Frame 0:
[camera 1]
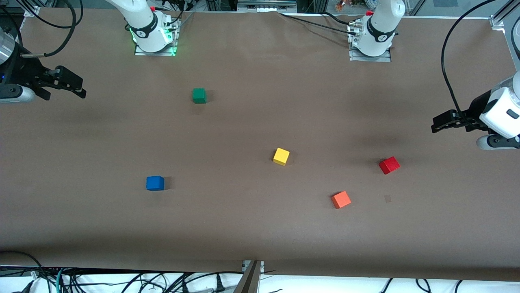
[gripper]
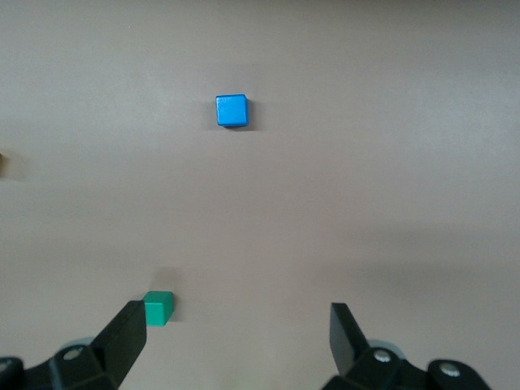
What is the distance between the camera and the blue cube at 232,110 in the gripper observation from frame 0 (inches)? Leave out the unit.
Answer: 21.1
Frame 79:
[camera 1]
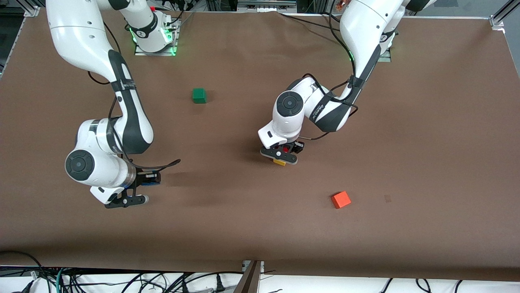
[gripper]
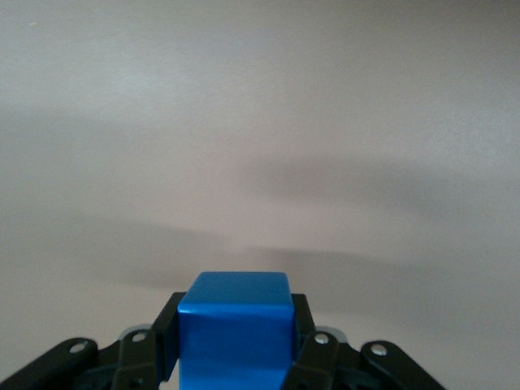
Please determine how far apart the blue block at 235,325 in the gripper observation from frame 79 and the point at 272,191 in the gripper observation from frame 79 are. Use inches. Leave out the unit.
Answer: 4.9
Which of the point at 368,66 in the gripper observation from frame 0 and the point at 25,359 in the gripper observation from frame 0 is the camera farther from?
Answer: point at 25,359 in the gripper observation from frame 0
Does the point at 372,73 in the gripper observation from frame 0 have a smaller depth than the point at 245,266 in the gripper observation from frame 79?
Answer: no
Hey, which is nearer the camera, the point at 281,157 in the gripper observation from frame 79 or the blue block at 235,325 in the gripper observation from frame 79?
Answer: blue block at 235,325 in the gripper observation from frame 79
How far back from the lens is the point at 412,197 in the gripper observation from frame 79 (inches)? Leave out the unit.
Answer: 9.4
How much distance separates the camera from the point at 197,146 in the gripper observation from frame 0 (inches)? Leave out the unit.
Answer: 23.3
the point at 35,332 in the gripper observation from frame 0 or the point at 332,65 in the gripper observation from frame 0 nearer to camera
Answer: point at 332,65 in the gripper observation from frame 0
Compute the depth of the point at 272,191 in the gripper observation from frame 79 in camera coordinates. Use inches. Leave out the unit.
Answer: 9.5
